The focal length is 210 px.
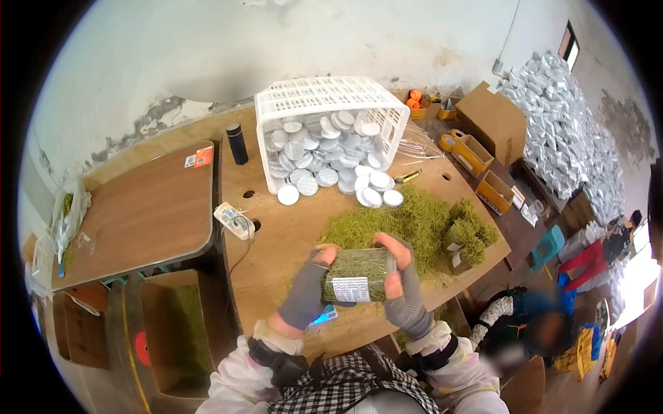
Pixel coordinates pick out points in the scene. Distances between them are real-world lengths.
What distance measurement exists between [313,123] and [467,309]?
1641 mm

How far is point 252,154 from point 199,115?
0.429 metres

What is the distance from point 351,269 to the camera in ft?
0.962

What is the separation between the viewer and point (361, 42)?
0.940 metres

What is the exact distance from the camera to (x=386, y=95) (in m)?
0.737

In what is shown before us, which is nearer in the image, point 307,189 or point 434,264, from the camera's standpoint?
point 434,264

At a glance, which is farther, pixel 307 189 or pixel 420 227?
pixel 307 189

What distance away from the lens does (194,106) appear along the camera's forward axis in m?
0.818

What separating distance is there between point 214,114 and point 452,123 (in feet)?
5.654

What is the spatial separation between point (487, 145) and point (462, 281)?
1175 millimetres

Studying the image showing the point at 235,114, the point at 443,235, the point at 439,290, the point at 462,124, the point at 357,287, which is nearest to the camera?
the point at 357,287

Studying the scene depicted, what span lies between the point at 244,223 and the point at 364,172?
52.3 centimetres

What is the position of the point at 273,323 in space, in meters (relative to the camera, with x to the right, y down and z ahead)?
(-0.102, 0.166, 0.272)

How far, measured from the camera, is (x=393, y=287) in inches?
9.88

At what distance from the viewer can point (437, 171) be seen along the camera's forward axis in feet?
3.386

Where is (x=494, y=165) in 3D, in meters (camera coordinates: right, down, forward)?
(1.085, -0.335, 1.208)

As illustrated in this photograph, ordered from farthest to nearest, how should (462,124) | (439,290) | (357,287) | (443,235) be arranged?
(462,124)
(443,235)
(439,290)
(357,287)

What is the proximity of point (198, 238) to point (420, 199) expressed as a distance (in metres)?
0.895

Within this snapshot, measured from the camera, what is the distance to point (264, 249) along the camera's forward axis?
26.79 inches

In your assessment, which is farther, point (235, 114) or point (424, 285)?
point (235, 114)

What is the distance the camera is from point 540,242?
1494mm

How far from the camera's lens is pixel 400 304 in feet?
0.842

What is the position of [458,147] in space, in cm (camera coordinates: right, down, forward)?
(72.0, -40.1, 113.2)
